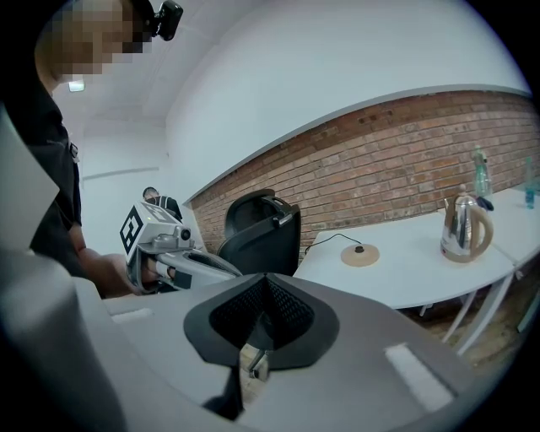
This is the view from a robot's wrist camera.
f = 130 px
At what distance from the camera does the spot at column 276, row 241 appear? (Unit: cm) 52.9 cm
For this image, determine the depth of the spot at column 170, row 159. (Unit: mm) 1834 mm
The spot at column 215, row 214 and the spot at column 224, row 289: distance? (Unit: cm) 165.4 cm
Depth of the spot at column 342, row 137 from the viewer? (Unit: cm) 67.0 cm
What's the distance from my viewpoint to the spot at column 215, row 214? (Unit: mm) 1591 mm
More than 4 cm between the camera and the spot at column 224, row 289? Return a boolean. True
